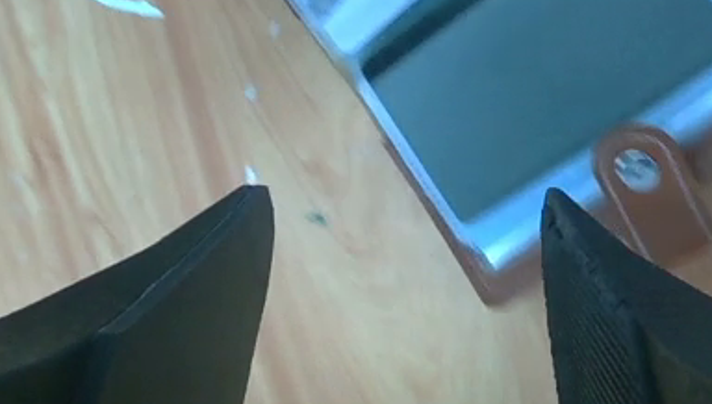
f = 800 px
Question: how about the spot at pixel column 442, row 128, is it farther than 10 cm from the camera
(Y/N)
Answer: Y

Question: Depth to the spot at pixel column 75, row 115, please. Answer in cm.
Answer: About 28 cm

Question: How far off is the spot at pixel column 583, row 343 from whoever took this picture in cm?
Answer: About 10 cm

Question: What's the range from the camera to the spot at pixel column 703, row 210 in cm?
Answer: About 19 cm

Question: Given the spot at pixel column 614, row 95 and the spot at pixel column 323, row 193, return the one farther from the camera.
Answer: The spot at pixel column 323, row 193

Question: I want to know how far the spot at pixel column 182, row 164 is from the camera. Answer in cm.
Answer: About 26 cm

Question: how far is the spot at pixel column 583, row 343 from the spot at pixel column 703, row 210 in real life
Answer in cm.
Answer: About 11 cm

